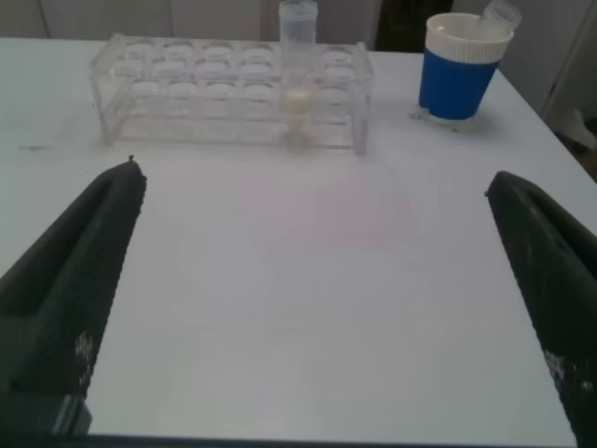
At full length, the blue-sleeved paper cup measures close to 106mm.
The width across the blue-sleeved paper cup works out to 63mm.
